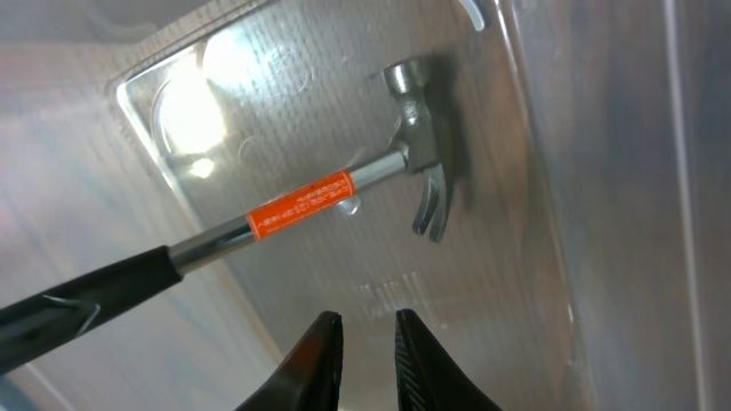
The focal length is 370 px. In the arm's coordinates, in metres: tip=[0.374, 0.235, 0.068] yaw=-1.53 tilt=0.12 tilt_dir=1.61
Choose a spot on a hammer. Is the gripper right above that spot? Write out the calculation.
Hammer: at (49, 319)
Spot straight below the gripper: (384, 208)
Offset right in the image ~ -0.082 m
Offset up in the image ~ 0.002 m
Image right, in the arm's axes = (cos(yaw), sin(yaw)) = (cos(-1.53), sin(-1.53)) = (0.041, -0.999)
Image up, in the arm's axes = (-sin(yaw), cos(yaw)) = (0.999, 0.041)
Move = offset right * image right + offset up * image up = -0.082 * (0.041, -0.999) + 0.002 * (0.999, 0.041) = (-0.001, 0.082) m
Goal = tip + move = (0.374, 0.235) + (-0.001, 0.082) = (0.373, 0.317) m
Length of the move = sqrt((-0.001)**2 + 0.082**2) = 0.082 m
Lined up (within 0.02 m)? 0.082 >= 0.02, so no
